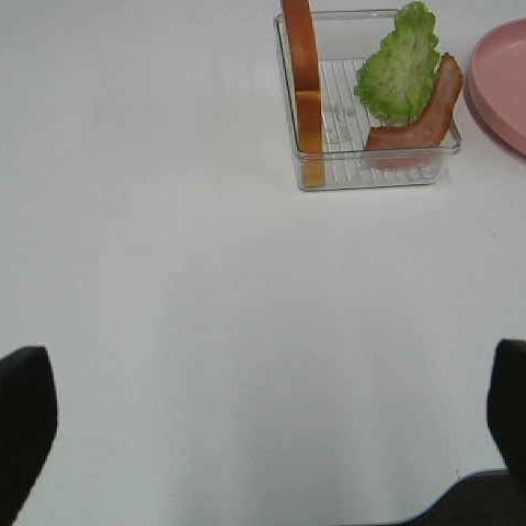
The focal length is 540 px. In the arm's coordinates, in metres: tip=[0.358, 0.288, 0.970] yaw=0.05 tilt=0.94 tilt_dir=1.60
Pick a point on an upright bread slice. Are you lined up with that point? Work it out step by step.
Upright bread slice: pixel (304, 77)
Where the gripper would land, going straight down: (248, 513)
Error right in the image ≈ 0.029 m
Error up in the image ≈ 0.263 m
Image right, in the arm's axes = (cos(yaw), sin(yaw)) = (cos(0.05), sin(0.05)) = (0.999, 0.050)
Image up, in the arm's axes = (-sin(yaw), cos(yaw)) = (-0.050, 0.999)
Move = error right * image right + error up * image up = 0.029 * (0.999, 0.050) + 0.263 * (-0.050, 0.999) = (0.016, 0.264) m
Target = tip + move = (0.358, 0.288) + (0.016, 0.264) = (0.374, 0.552) m
Distance to move = sqrt(0.016^2 + 0.264^2) = 0.264 m
Lined up (within 0.02 m)? 0.264 >= 0.02, so no
